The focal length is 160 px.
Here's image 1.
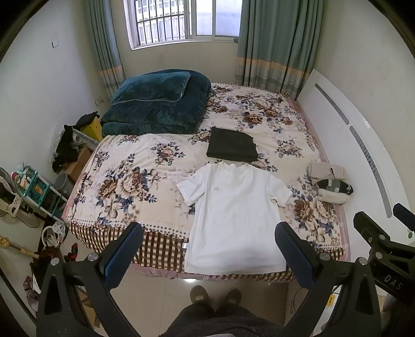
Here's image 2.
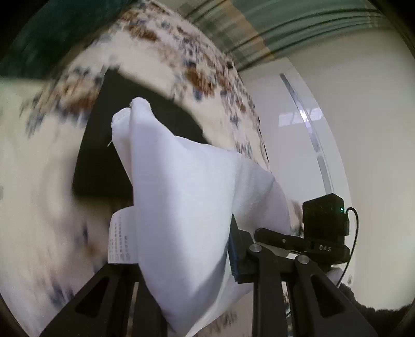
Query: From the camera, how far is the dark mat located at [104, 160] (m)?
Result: ~0.191 metres.
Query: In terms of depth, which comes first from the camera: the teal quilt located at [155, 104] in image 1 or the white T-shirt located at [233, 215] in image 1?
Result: The white T-shirt.
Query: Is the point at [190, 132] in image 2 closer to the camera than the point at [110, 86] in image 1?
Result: Yep.
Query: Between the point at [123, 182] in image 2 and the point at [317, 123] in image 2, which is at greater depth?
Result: The point at [317, 123] in image 2.
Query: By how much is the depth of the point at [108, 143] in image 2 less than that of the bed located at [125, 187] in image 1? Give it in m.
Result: 0.618 metres.
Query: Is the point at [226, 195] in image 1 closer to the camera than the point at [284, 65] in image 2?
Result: Yep.
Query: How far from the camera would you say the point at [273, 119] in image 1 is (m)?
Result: ~1.208 metres.
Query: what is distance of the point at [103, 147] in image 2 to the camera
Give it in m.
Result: ~0.192 metres.
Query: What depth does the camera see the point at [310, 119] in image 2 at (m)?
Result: ~1.039 metres.
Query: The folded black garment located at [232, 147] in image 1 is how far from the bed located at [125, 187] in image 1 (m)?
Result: ~0.681 metres.
